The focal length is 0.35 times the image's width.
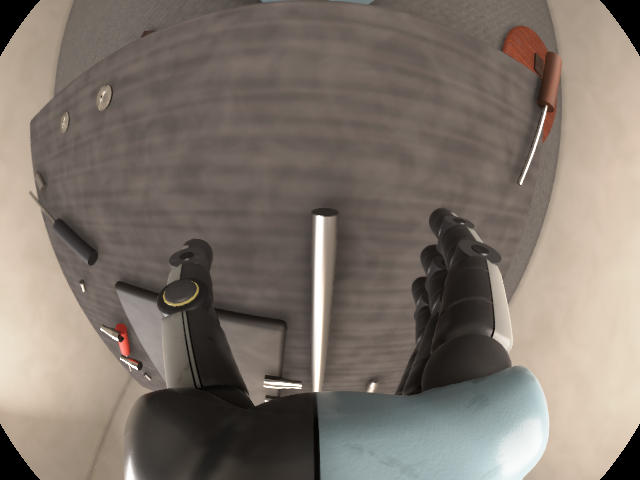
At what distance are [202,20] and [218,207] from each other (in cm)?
22.7

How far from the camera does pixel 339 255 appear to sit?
10.34 inches

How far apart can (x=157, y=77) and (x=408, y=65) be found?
27.8cm

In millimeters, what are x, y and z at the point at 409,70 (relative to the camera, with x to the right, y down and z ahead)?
(92, -175, 169)

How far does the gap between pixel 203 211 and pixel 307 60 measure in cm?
19.9

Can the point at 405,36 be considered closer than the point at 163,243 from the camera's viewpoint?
Yes

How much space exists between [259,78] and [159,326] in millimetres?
398

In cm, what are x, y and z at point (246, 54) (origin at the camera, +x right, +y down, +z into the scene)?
(-7.4, -18.6, 16.0)

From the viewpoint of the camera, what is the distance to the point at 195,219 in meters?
0.237

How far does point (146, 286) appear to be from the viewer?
28.4 centimetres

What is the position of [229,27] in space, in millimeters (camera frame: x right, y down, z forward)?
(-94, -222, 142)

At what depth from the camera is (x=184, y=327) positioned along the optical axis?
0.237ft

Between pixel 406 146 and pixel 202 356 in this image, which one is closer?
pixel 202 356

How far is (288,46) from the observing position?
15.9cm

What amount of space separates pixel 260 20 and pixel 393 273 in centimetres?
33.8

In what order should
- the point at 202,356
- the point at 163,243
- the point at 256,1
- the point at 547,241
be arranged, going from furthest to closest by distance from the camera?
1. the point at 547,241
2. the point at 256,1
3. the point at 163,243
4. the point at 202,356

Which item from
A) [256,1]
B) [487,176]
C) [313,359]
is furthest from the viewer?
[256,1]

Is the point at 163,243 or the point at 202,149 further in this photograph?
the point at 163,243

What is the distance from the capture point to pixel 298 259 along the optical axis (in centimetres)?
26.4

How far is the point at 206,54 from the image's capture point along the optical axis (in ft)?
0.506

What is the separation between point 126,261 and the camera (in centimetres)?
26.3

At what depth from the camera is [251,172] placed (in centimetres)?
21.7

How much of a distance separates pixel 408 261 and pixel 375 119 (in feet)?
0.575
